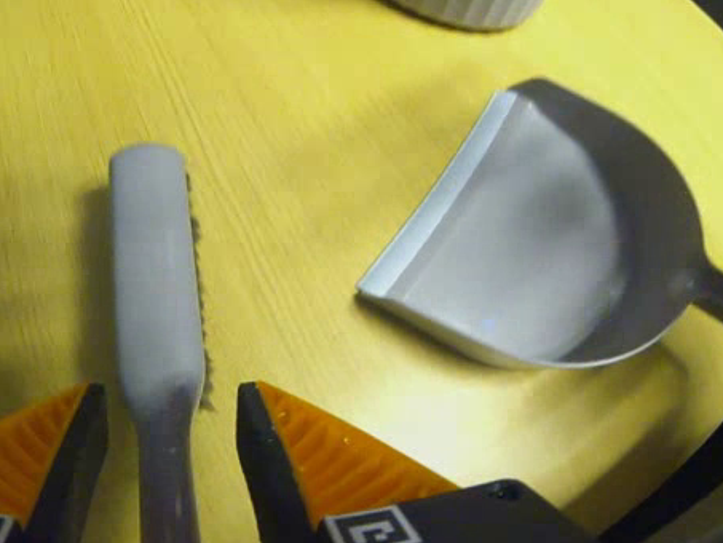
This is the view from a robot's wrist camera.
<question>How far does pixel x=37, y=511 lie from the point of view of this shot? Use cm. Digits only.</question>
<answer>7.5</answer>
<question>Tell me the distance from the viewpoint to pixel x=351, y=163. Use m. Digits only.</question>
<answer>0.278</answer>
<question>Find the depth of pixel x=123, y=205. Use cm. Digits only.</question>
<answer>17.3</answer>
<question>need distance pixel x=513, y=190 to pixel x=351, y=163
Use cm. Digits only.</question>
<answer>10.0</answer>
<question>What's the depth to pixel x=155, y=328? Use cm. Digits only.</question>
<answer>16.2</answer>
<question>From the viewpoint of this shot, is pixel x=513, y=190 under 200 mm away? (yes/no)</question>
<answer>No</answer>
